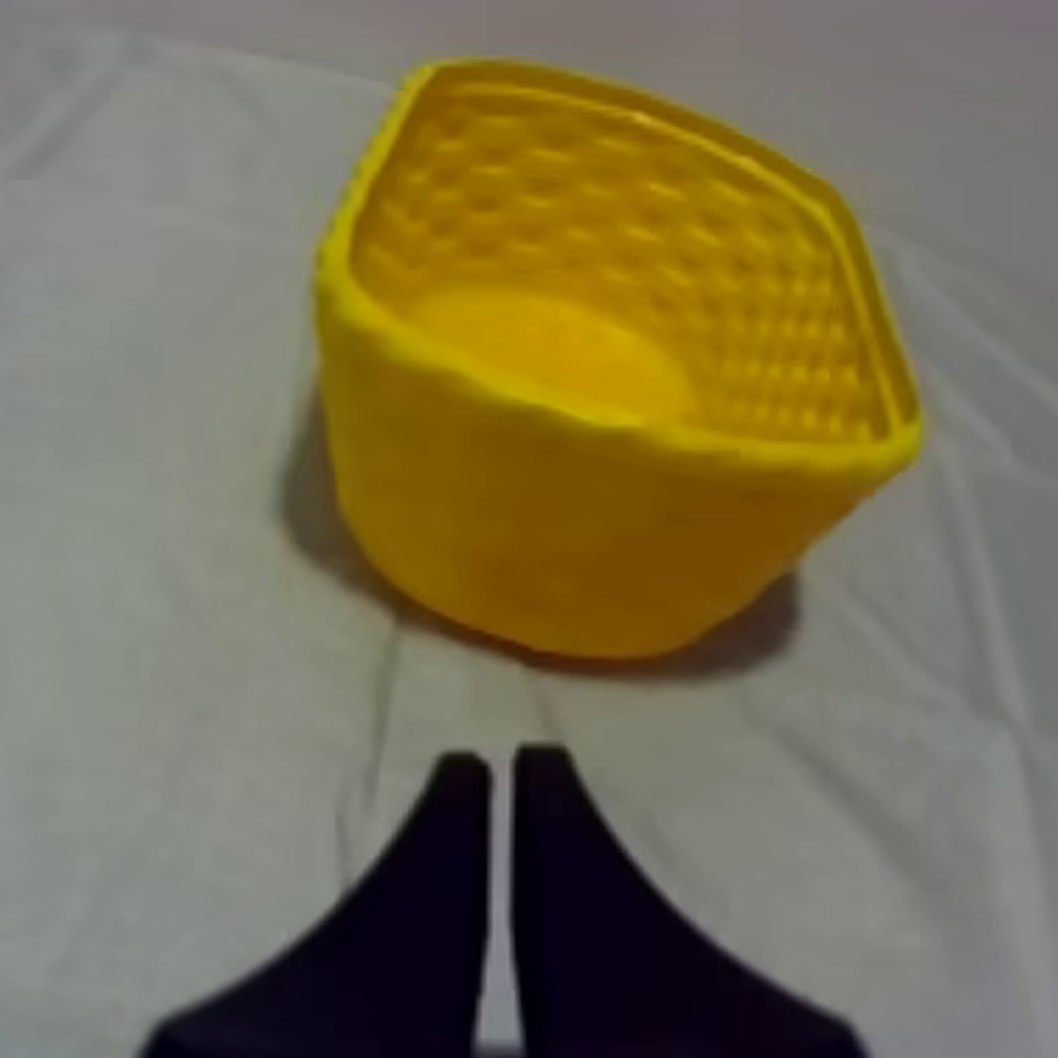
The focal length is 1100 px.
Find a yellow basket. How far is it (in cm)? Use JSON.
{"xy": [527, 538], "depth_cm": 29.8}
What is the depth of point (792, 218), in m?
0.423
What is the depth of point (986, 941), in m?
0.312
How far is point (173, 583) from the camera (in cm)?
32.4
